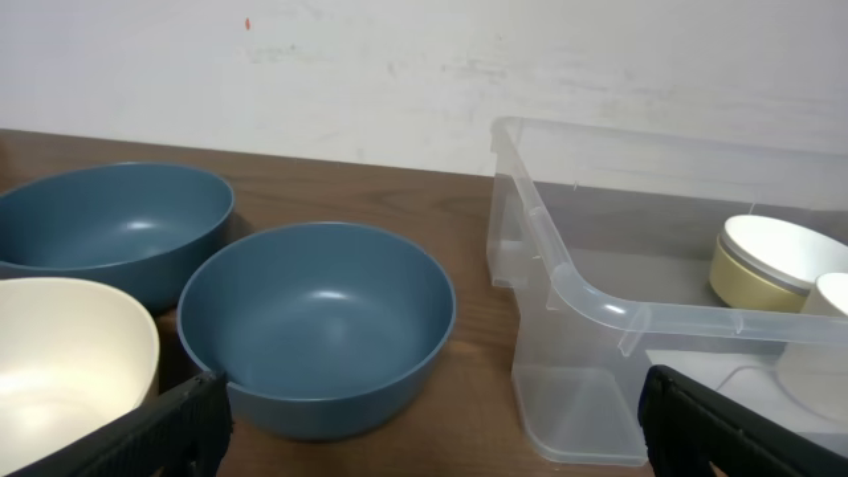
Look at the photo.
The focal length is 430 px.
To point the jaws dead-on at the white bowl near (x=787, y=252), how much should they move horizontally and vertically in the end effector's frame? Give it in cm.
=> Move the gripper 32.3 cm right and 10.6 cm down.
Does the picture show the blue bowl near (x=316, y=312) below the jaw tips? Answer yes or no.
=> No.
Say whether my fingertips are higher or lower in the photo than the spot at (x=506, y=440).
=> In the photo, the fingertips appear higher than the spot at (x=506, y=440).
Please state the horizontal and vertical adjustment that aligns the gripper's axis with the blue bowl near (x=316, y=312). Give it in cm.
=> The alignment correction needed for the blue bowl near (x=316, y=312) in gripper coordinates is 8.9 cm left and 13.0 cm down.
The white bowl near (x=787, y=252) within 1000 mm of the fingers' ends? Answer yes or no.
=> yes
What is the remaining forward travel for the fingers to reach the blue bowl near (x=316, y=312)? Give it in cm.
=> Close to 21.1 cm.
